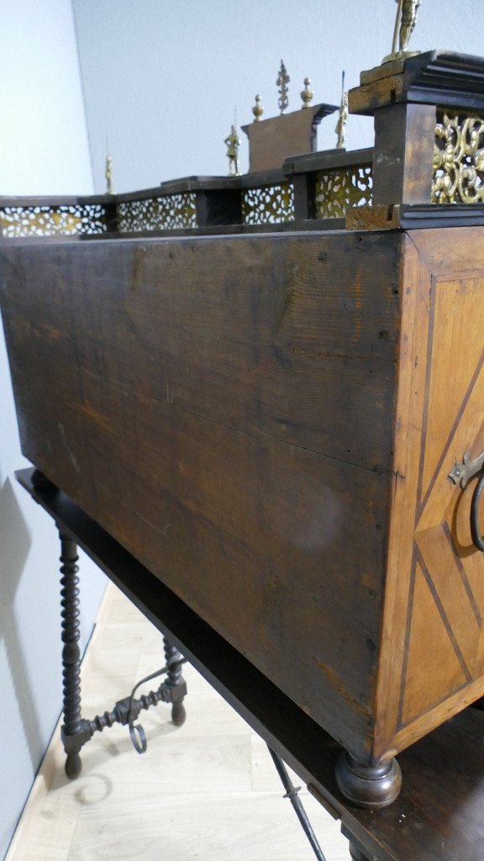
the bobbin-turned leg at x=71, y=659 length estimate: 0.56 m
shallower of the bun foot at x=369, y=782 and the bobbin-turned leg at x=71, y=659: the bun foot
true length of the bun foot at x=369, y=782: 0.08 m
